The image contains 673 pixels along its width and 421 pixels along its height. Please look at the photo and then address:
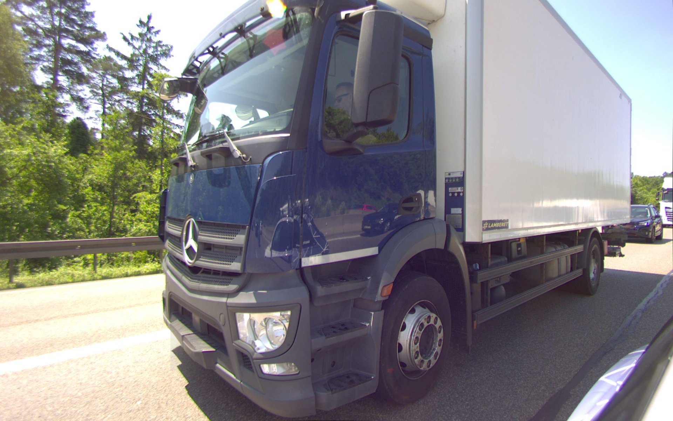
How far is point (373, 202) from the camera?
2.42 meters

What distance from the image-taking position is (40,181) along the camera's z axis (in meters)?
13.3

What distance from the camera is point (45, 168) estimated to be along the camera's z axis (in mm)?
13155

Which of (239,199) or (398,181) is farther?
(398,181)

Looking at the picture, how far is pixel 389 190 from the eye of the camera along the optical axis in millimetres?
2509

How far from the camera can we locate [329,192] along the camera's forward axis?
217 centimetres

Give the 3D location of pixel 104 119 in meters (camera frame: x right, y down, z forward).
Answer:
(-11.06, -4.07, 16.88)

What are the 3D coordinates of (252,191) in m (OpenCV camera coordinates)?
(-0.53, -0.10, 2.34)

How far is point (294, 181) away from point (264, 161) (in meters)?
0.36

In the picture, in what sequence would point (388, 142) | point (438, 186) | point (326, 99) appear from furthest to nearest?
point (438, 186)
point (388, 142)
point (326, 99)

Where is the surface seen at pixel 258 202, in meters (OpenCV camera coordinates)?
(-0.48, -0.03, 2.26)

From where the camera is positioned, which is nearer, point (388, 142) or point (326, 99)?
point (326, 99)

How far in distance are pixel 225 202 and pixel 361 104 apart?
116 centimetres

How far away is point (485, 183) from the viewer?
3180 millimetres

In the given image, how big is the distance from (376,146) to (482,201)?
1319 mm

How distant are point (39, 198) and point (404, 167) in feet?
53.2

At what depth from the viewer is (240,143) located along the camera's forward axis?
2437 millimetres

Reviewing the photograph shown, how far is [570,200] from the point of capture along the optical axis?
484 cm

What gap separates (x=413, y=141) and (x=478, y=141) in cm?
81

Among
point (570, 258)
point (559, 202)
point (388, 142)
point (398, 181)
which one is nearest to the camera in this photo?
point (398, 181)

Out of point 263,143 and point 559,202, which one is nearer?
point 263,143

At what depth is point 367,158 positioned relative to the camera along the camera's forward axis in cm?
237

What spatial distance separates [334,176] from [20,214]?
14.6m
